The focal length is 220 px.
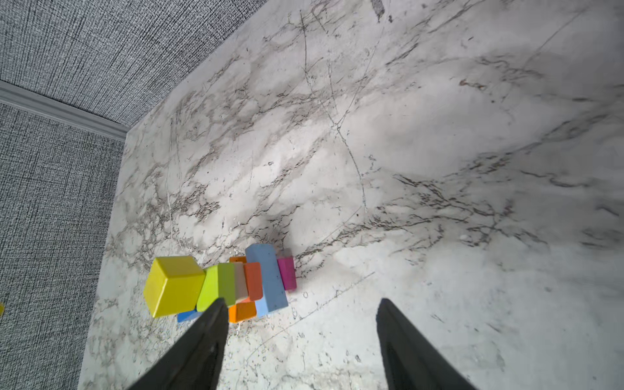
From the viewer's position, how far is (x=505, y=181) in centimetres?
14.8

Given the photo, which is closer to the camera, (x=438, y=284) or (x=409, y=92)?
(x=438, y=284)

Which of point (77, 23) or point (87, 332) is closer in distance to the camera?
point (77, 23)

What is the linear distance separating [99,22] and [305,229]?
1.932 feet

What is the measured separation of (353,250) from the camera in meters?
0.20

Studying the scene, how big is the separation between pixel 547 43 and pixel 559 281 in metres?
0.15

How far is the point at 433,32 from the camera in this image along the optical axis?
0.642 feet

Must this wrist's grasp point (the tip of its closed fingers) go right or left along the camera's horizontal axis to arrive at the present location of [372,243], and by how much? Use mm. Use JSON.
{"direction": "right", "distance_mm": 62}

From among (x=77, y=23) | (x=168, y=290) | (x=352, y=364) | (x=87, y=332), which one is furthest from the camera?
(x=87, y=332)

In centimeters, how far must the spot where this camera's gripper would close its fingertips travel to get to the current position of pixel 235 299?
9.8

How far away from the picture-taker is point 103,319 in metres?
0.52

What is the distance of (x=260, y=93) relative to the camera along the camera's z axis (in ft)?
1.08

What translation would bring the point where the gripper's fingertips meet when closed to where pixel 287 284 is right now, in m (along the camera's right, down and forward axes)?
(-0.014, 0.040, 0.125)

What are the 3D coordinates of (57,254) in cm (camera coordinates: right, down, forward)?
(-68.0, 17.4, 60.3)

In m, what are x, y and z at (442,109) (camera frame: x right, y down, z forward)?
(0.115, -0.060, 0.179)

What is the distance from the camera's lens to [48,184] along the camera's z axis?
615 mm

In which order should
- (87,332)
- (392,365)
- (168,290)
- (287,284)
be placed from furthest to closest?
(87,332) → (287,284) → (168,290) → (392,365)

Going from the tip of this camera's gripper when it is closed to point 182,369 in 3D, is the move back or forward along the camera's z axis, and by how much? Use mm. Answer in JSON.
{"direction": "back", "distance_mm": 33}

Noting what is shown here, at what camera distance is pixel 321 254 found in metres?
0.22

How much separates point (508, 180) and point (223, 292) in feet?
0.70

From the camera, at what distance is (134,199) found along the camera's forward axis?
55.7 cm

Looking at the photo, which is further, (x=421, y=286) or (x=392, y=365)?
(x=421, y=286)

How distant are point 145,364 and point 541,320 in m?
0.52

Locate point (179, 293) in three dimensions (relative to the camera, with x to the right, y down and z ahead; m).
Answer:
(-0.090, 0.072, 0.159)

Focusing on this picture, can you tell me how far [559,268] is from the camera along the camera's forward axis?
0.13 metres

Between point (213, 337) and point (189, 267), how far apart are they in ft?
0.35

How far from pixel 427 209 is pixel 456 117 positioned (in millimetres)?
71
